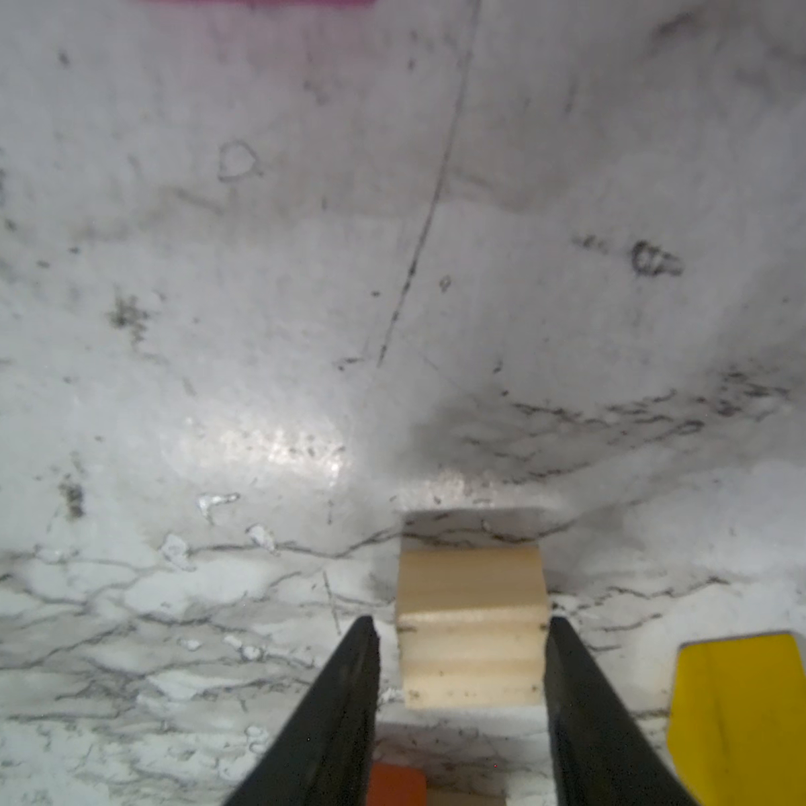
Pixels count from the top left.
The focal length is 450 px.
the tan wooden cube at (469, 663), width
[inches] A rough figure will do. Just about 1 inch.
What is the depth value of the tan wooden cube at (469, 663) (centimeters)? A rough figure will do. Somewhere near 9 centimeters.
